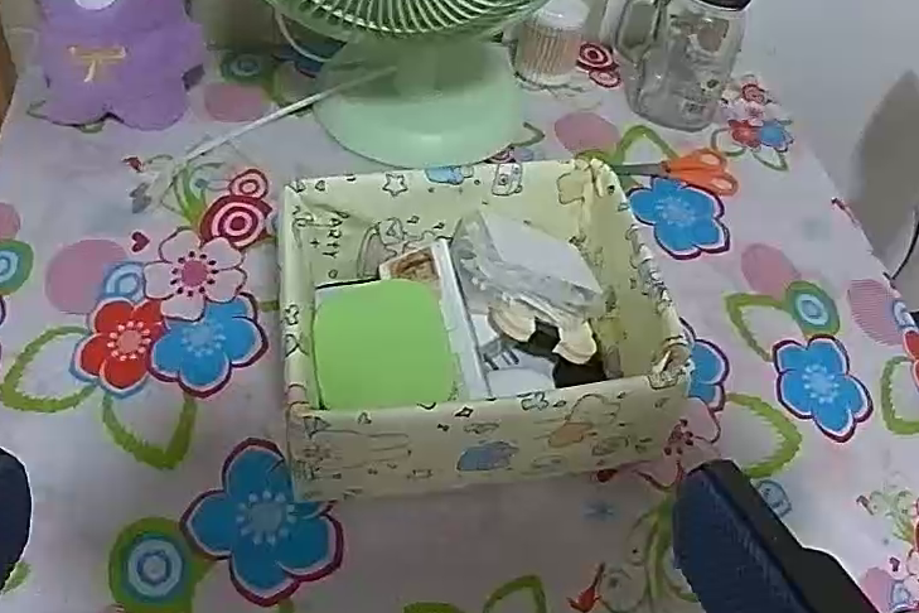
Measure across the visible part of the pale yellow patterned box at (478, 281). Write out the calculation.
Physical span ≈ 17.5 cm
Opposite edges: (469, 167), (495, 480)
Apparent span = √((495 − 469)² + (480 − 167)²) = 314 px
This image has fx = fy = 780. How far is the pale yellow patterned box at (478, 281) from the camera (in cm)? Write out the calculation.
Distance = focal length × physical span ÷ apparent span = 780 × 17.5 ÷ 314 = 43.5 cm
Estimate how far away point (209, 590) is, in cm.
36.6
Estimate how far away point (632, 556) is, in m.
0.377
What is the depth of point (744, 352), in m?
0.467
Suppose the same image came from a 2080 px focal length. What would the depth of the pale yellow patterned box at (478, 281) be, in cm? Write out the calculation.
Distance = focal length × physical span ÷ apparent span = 2080 × 17.5 ÷ 314 = 115.9 cm
